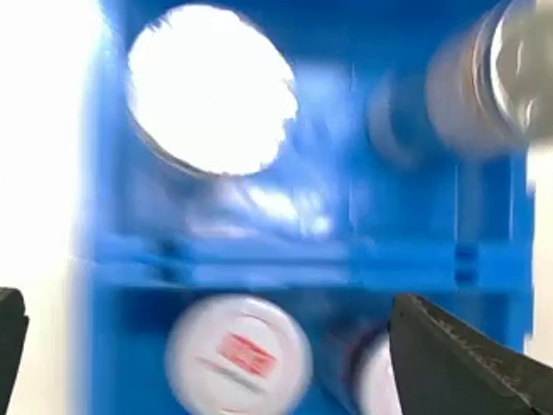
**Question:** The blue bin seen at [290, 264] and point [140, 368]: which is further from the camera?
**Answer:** Point [140, 368]

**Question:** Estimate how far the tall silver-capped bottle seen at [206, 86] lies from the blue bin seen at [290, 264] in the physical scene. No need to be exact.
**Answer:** 9 cm

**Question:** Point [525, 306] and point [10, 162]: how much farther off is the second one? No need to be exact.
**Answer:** 5 cm

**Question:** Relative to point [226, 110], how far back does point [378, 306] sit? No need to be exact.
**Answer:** 11 cm

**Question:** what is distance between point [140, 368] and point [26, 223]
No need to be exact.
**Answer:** 11 cm

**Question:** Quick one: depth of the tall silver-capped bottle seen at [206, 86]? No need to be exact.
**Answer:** 26 cm

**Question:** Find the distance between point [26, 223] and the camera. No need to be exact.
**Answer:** 39 cm

